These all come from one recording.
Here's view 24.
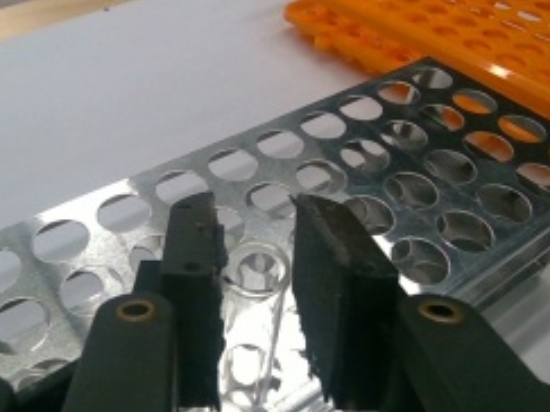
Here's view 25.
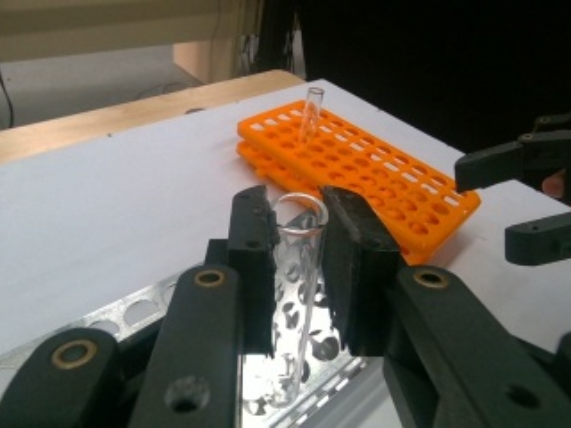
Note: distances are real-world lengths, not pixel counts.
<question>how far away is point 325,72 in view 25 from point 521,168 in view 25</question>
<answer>About 52.9 inches.</answer>
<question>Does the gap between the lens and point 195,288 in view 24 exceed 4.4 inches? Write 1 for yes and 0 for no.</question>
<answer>0</answer>
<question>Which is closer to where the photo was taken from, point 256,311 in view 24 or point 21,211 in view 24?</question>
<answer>Point 256,311 in view 24.</answer>
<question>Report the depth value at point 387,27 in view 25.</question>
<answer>About 46.8 inches.</answer>
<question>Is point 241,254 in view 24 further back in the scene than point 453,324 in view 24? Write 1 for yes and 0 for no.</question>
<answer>1</answer>
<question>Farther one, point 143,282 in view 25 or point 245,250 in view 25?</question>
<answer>Point 143,282 in view 25.</answer>
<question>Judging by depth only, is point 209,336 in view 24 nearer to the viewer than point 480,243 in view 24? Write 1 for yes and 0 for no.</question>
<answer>1</answer>
